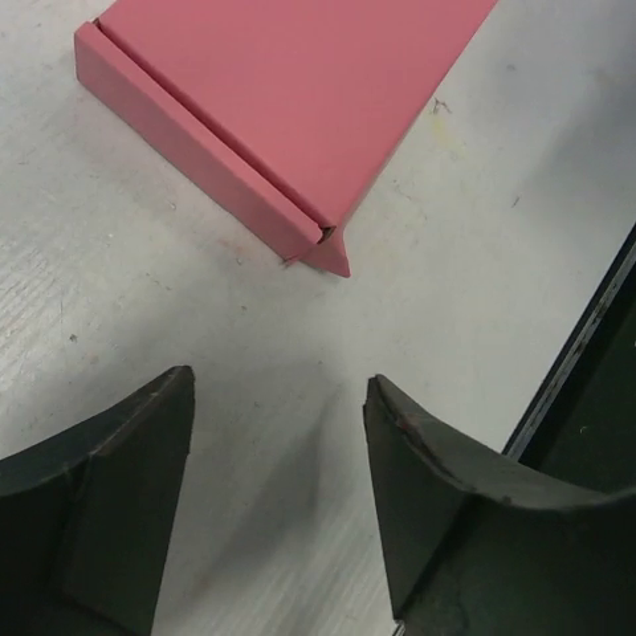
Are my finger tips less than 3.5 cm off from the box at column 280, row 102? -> No
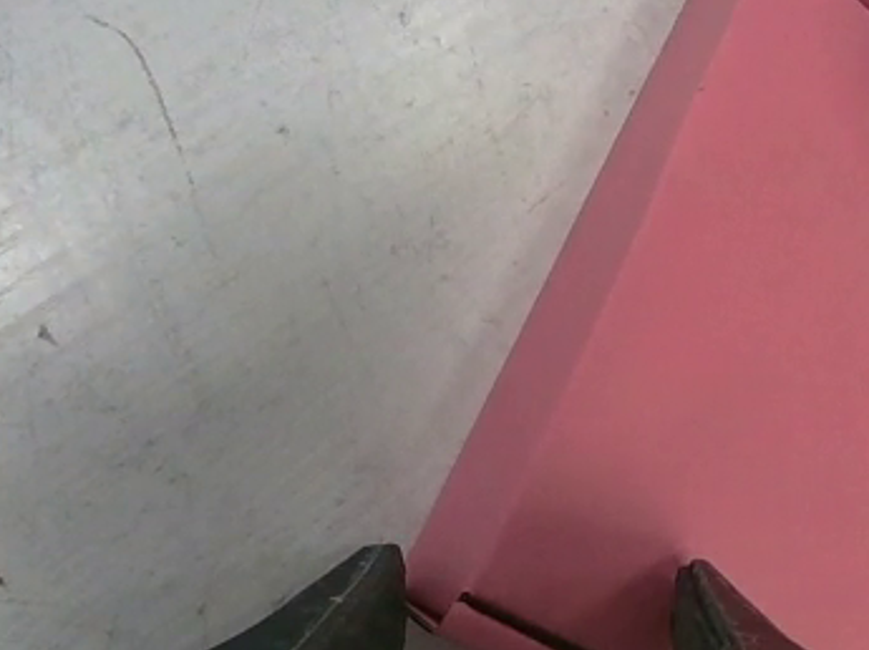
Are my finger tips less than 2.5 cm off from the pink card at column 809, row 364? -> No
